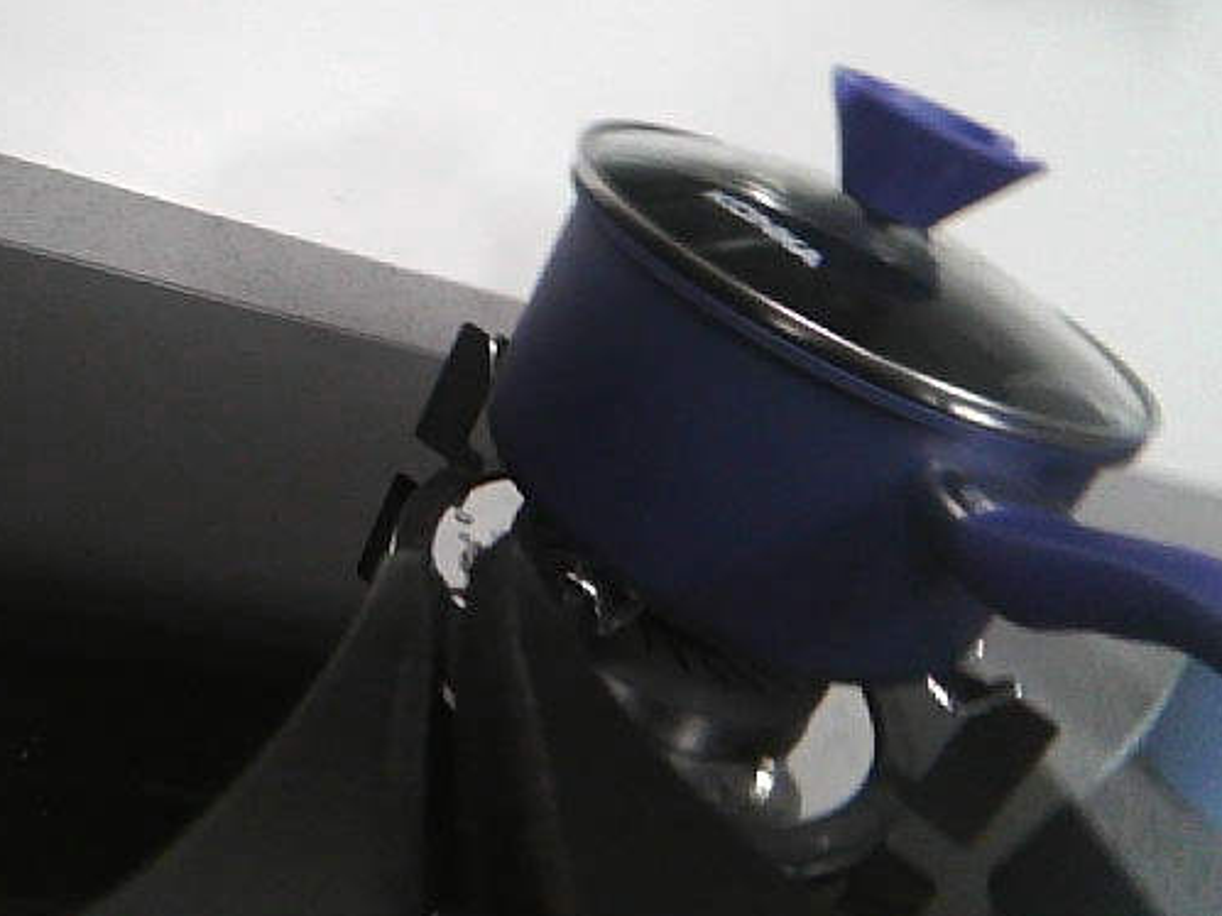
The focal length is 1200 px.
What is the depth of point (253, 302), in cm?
51.3
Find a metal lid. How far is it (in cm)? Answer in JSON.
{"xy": [885, 297], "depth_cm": 29.0}
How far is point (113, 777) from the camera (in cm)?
28.1
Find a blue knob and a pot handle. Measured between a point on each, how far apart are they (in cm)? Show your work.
Blue knob: pixel (917, 160), depth ≈ 30.3 cm
Pot handle: pixel (1049, 571), depth ≈ 23.9 cm
Difference across the image ≈ 8.8 cm
Depth difference = 30.3 - 23.9 = 6.4 cm
Total distance = sqrt(difference across the image^2 + depth difference^2) = sqrt(8.8^2 + 6.4^2) = 10.9 cm
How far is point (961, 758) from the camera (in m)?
0.350
